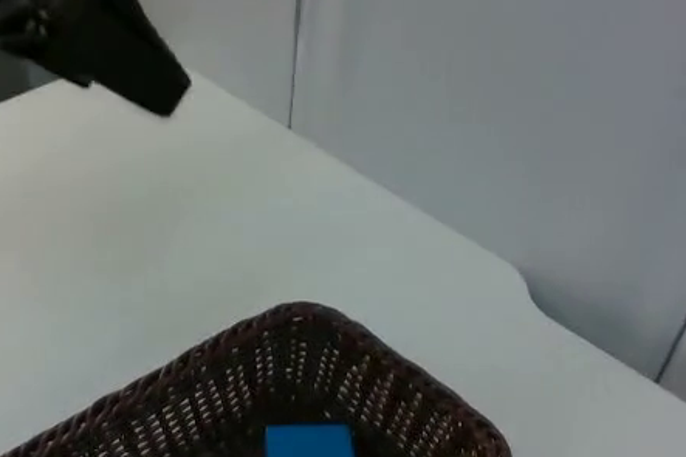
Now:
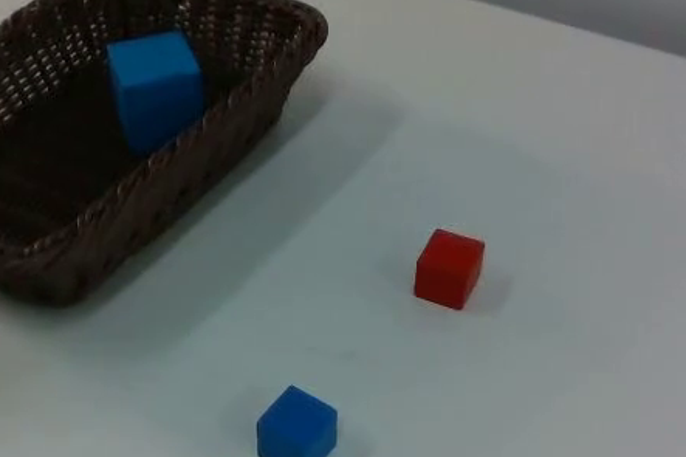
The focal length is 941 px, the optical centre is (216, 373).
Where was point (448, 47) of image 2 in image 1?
out of view
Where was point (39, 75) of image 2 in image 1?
[191, 416]
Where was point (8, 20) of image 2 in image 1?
[173, 364]
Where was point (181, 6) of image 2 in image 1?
[355, 368]
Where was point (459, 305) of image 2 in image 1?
out of view
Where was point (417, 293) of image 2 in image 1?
out of view
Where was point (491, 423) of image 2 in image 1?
out of view
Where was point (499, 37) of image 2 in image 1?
out of view
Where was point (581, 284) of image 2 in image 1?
out of view
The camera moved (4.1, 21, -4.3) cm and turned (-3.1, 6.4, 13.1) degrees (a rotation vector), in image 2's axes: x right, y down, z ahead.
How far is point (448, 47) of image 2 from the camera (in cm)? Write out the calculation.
In image 1: out of view, so can't triangulate
Depth: about 71.0 cm
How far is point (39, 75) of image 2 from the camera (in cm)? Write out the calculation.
In image 1: (191, 416)
Lens distortion: small
Without the rotation = (191, 416) rotated by (3.1, -6.4, -13.1) degrees = (91, 382)
Parallax in y = 382 - 75 = 307 px
Pixels from centre = 382 - 373 = 9 px
Depth = (focal length * move down - pixels from centre * move ahead) / parallax = (941 * 21 - 9 * (-4.3)) / 307 = (19761 - (-38.7)) / 307 = 19799.7 / 307 = 64.5 cm
